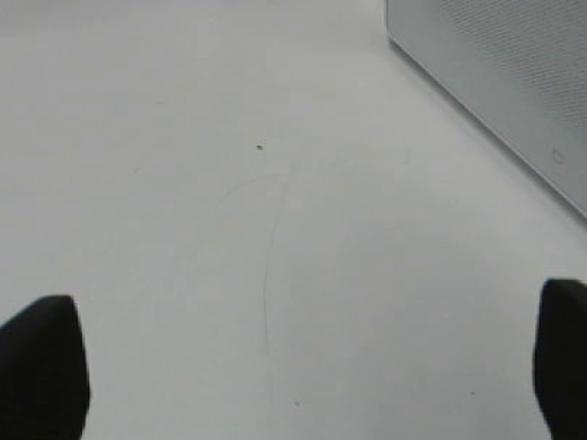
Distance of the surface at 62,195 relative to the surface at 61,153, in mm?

My estimate is 40 mm.

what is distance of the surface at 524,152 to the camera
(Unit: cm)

Depth: 44.8 cm.

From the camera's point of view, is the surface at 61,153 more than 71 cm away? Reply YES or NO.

NO.

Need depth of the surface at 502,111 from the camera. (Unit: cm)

The surface at 502,111 sits about 44.5 cm away.

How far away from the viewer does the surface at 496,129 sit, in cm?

46.4 cm, roughly.

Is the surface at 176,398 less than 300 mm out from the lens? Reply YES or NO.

NO.

